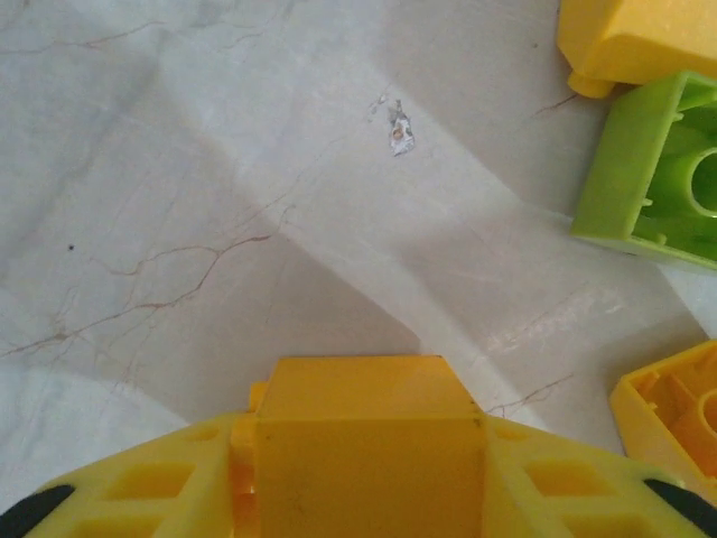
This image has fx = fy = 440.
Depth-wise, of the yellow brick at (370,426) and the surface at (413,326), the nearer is the yellow brick at (370,426).
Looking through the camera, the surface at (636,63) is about 3.3in away.
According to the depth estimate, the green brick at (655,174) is 3.4in from the camera.
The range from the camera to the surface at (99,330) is 3.9in.
